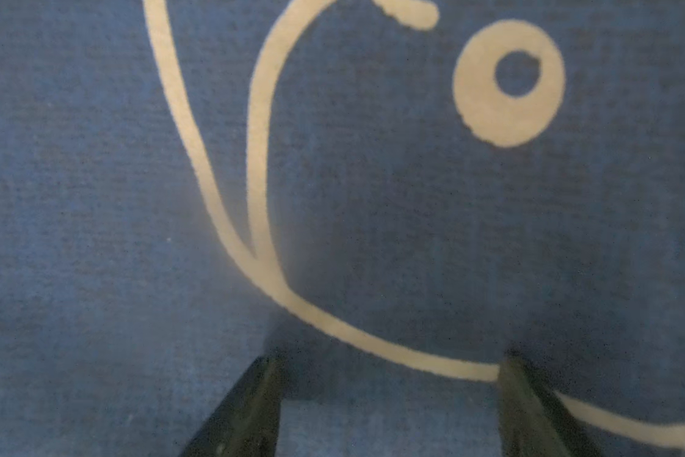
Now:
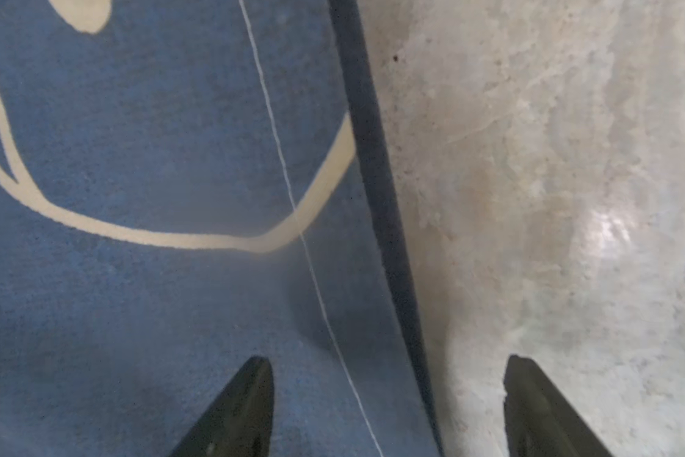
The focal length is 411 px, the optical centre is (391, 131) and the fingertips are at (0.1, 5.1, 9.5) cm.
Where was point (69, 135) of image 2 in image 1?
[353, 219]
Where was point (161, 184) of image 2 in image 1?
[473, 310]
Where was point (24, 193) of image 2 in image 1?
[260, 272]
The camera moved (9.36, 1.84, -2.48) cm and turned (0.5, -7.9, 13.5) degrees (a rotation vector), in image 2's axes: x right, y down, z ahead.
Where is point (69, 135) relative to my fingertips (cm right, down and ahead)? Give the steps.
Same point in image 1: (353, 219)
Lens distortion: small
With the camera's turn undone = (353, 219) rotated by (-0.5, 7.9, -13.5) degrees = (431, 223)
Disparity in x = 431 − 69 = 362 px
Pixels from centre = 431 − 391 = 40 px
Depth = (focal length × move right − pixels from centre × move ahead) / disparity = (411 × 9.36 − 40 × (-2.48)) / 362 = (3846.96 − (-99.2)) / 362 = 3946.16 / 362 = 10.9 cm
Right of the camera = (x − centre x) × depth / focal length = (69 − 391) × 10.9 / 411 = -8.5 cm
Down from the camera = (y − centre y) × depth / focal length = (135 − 131) × 10.9 / 411 = 0.1 cm
Offset = (right, down, depth) − fingertips = (-8.5, 0.1, 10.9) − (0.1, 5.1, 9.5) = (-8.6, -5.0, 1.4) cm
Between the fingers? no
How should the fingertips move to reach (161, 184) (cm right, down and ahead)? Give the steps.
Same point in image 1: (473, 310)
Lens distortion: small
With the camera's turn undone = (473, 310) rotated by (-0.5, 7.9, -13.5) degrees = (577, 290)
Disparity in x = 577 − 161 = 416 px
Pixels from centre = 577 − 391 = 186 px
Depth = (focal length × move right − pixels from centre × move ahead) / disparity = (411 × 9.36 − 186 × (-2.48)) / 416 = (3846.96 − (-461.28)) / 416 = 4308.24 / 416 = 10.4 cm
Right of the camera = (x − centre x) × depth / focal length = (161 − 391) × 10.4 / 411 = -5.8 cm
Down from the camera = (y − centre y) × depth / focal length = (184 − 131) × 10.4 / 411 = 1.3 cm
Offset = (right, down, depth) − fingertips = (-5.8, 1.3, 10.4) − (0.1, 5.1, 9.5) = (-5.9, -3.8, 0.9) cm
Between the fingers? no
